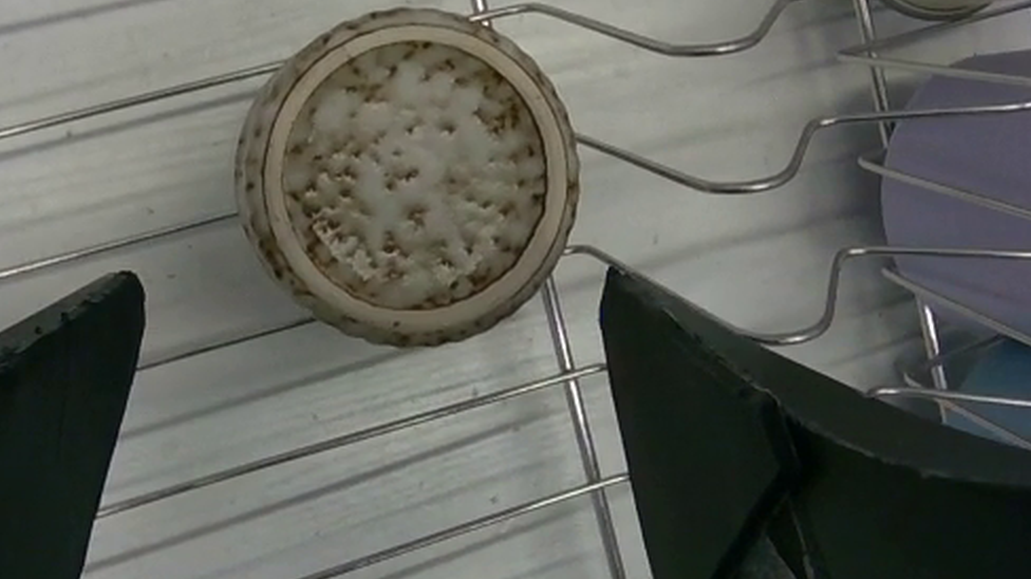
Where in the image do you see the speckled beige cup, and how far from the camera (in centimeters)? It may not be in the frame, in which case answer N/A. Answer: x=408, y=174, 15.7 cm
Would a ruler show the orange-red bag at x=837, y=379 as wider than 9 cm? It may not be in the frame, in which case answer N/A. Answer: N/A
